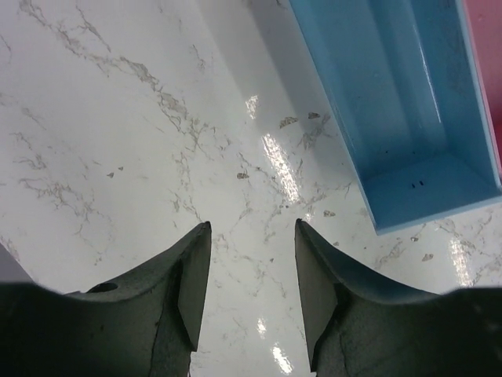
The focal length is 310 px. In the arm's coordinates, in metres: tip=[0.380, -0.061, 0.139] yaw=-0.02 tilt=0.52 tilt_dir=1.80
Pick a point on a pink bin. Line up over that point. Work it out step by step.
Pink bin: at (489, 75)
Going straight down, the gripper lands at: (274, 157)
Error right in the image: about 0.152 m
Error up in the image: about 0.067 m
Image right, in the arm's axes = (cos(yaw), sin(yaw)) = (cos(-0.02), sin(-0.02)) = (1.000, -0.020)
Image up, in the arm's axes = (-sin(yaw), cos(yaw)) = (0.020, 1.000)
Move = error right * image right + error up * image up = 0.152 * (1.000, -0.020) + 0.067 * (0.020, 1.000) = (0.153, 0.064) m
Target = tip + move = (0.380, -0.061) + (0.153, 0.064) = (0.533, 0.003) m
Length of the move = sqrt(0.153^2 + 0.064^2) = 0.166 m
Lined up to begin with (within 0.02 m)? 0.166 >= 0.02, so no
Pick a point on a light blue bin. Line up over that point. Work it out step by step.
Light blue bin: at (393, 59)
Going straight down, the gripper lands at: (274, 157)
Error right in the image: about 0.085 m
Error up in the image: about 0.078 m
Image right, in the arm's axes = (cos(yaw), sin(yaw)) = (cos(-0.02), sin(-0.02)) = (1.000, -0.020)
Image up, in the arm's axes = (-sin(yaw), cos(yaw)) = (0.020, 1.000)
Move = error right * image right + error up * image up = 0.085 * (1.000, -0.020) + 0.078 * (0.020, 1.000) = (0.087, 0.076) m
Target = tip + move = (0.380, -0.061) + (0.087, 0.076) = (0.467, 0.015) m
Length of the move = sqrt(0.087^2 + 0.076^2) = 0.116 m
Lined up to begin with (within 0.02 m)? 0.116 >= 0.02, so no
